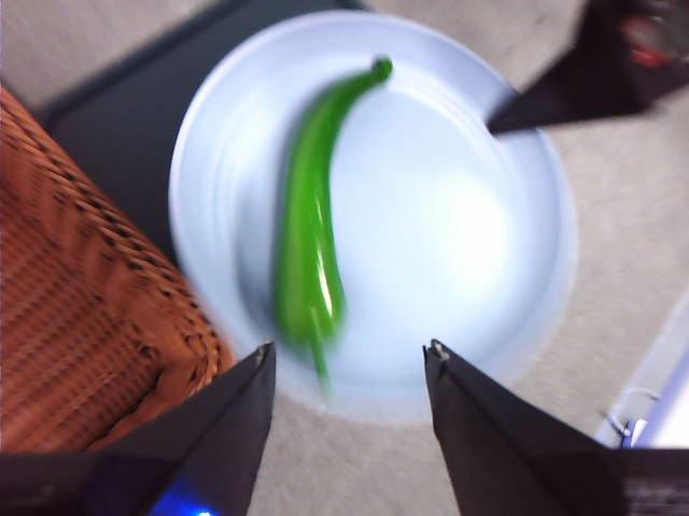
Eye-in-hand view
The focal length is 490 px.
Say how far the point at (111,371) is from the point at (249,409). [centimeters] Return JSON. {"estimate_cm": 22.3}
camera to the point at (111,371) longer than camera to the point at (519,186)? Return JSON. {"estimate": false}
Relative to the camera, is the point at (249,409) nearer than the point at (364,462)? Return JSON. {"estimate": true}
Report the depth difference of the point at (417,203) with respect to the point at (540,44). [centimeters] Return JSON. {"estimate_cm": -13.3}
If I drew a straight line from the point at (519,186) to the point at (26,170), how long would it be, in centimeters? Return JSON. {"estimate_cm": 32.0}
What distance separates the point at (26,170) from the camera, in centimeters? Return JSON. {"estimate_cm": 28.0}
